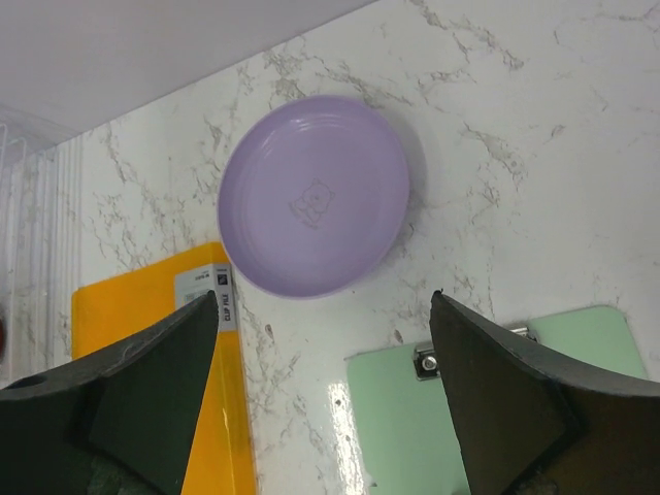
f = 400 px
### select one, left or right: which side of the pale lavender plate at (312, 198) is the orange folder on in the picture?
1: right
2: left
2

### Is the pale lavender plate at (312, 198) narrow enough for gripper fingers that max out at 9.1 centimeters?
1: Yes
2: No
2

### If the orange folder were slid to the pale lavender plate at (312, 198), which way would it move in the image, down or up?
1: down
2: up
2

